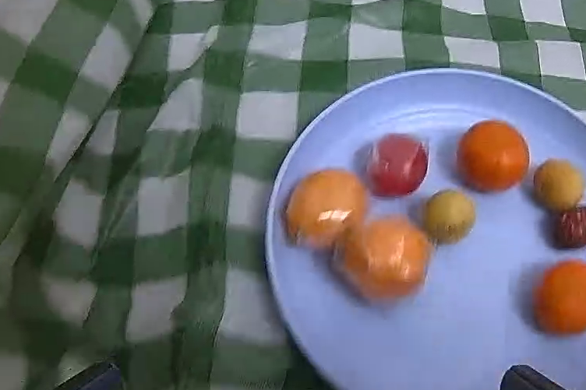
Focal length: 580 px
Moving the orange fruit at (490, 150) over to the red fruit at (400, 157) requires a horizontal shift in the frame to the left.
The answer for where the orange fruit at (490, 150) is vertically in the image relative to the blue plate at (425, 361) is up.
Vertical direction of the blue plate at (425, 361) from the red fruit at (400, 157) in the frame: down
Centring the blue plate at (425, 361) horizontally in the photo means moving it to the left.
